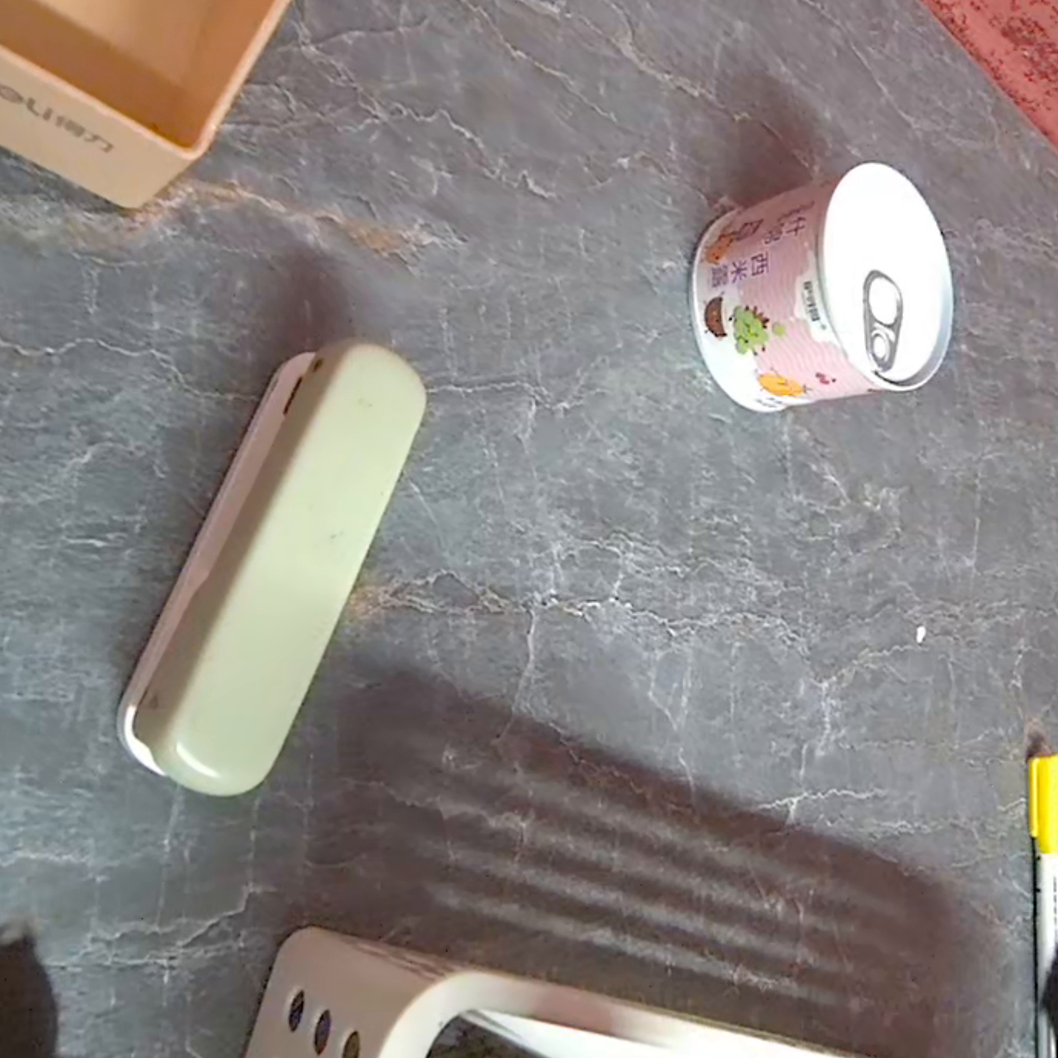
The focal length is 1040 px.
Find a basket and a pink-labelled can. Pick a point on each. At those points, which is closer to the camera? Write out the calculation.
Basket: at (349, 1018), depth ≈ 22.3 cm
Pink-labelled can: at (821, 269), depth ≈ 34.1 cm
Depths: 22.3 < 34.1
Closer to the camera: basket
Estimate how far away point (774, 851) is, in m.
0.381
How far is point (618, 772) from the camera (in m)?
0.340
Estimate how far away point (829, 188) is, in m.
0.353
